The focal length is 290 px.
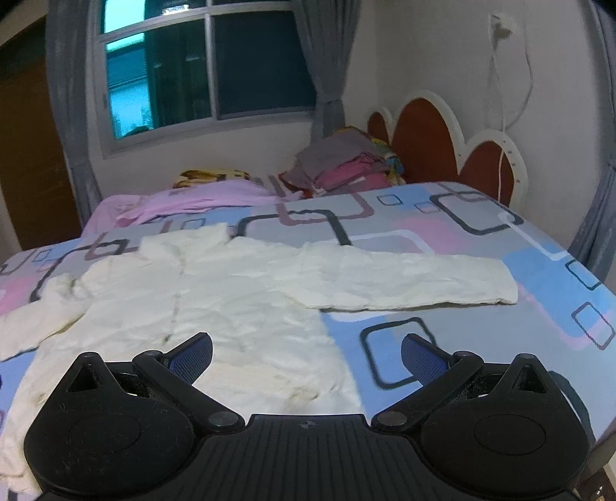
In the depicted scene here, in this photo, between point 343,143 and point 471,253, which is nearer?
point 471,253

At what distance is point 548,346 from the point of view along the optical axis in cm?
32.8

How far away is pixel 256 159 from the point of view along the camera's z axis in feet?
6.38

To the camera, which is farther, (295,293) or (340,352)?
(295,293)

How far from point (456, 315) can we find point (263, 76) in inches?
78.55

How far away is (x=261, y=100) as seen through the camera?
179.2 cm

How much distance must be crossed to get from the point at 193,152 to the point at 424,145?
150.5cm

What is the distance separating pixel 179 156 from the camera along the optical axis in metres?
1.78

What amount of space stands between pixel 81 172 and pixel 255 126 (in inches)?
51.64

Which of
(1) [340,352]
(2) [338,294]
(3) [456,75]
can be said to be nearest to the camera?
(1) [340,352]

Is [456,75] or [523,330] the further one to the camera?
[456,75]

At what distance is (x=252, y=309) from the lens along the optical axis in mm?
420

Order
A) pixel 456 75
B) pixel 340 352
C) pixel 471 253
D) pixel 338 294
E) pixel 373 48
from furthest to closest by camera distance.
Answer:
pixel 373 48 → pixel 456 75 → pixel 471 253 → pixel 338 294 → pixel 340 352

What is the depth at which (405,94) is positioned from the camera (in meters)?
1.53

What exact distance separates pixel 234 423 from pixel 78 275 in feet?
2.41

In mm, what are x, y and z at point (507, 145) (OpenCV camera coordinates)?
(799, -481, 872)

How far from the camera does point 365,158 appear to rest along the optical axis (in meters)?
1.48

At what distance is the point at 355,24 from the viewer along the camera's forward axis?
1.53 m

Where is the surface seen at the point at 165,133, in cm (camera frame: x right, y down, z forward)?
(-100.5, -92.9, 169.0)

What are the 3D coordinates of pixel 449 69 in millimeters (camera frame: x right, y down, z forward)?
(733, -1017, 1100)

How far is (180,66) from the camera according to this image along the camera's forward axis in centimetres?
150.0

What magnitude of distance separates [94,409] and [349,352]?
0.35 meters

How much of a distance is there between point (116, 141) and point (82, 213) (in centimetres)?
57.9
